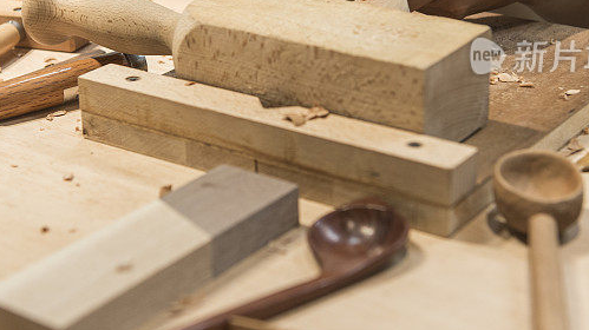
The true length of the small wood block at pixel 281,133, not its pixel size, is 0.25 meters.
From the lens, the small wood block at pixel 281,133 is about 0.82 meters away.
